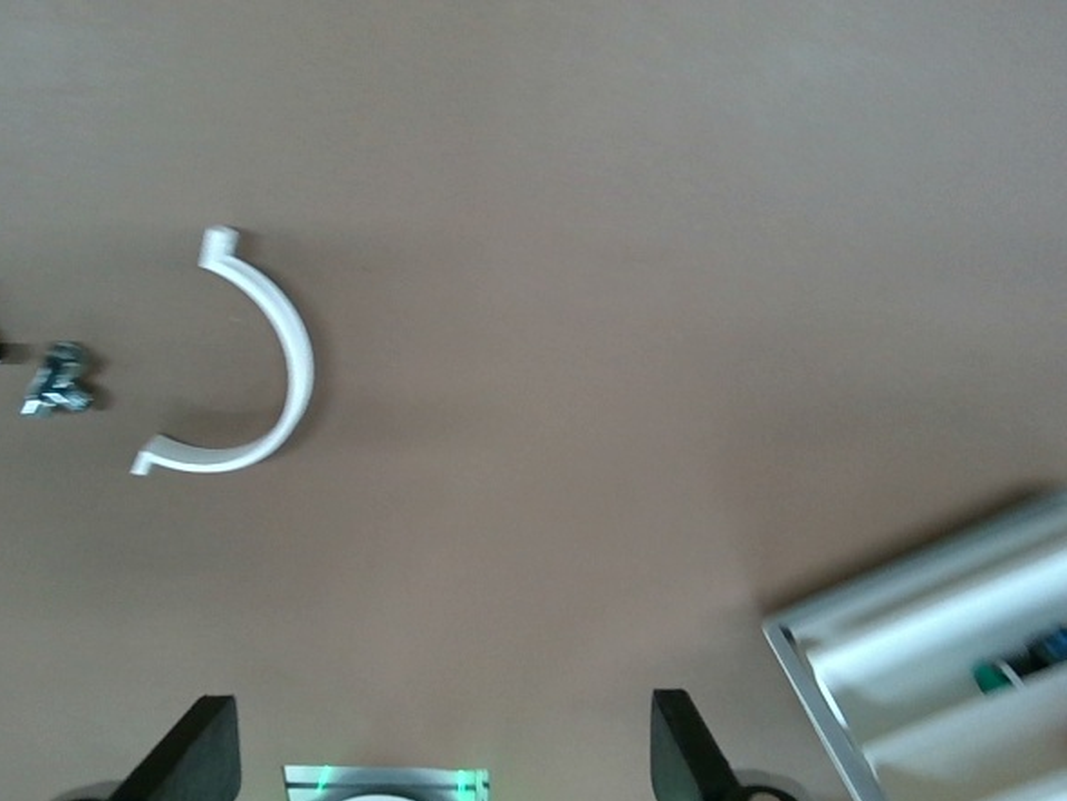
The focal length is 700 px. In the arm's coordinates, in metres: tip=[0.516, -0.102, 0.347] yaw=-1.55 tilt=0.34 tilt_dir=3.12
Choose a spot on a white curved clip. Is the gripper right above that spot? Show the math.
White curved clip: pixel (163, 452)
Going straight down, the gripper lands at: (484, 320)
Error right in the picture ≈ -0.239 m
Error up in the picture ≈ -0.092 m
Picture right, in the arm's axes = (cos(yaw), sin(yaw)) = (cos(-1.55), sin(-1.55)) = (0.021, -1.000)
Picture up, in the arm's axes = (-sin(yaw), cos(yaw)) = (1.000, 0.021)
Move = error right × picture right + error up × picture up = -0.239 × (0.021, -1.000) + (-0.092) × (1.000, 0.021) = (-0.097, 0.237) m
New position = tip + move = (0.516, -0.102) + (-0.097, 0.237) = (0.419, 0.135) m
Length of the move = √((-0.097)² + 0.237²) = 0.256 m
Lined up (within 0.02 m)? 0.256 ≥ 0.02, so no
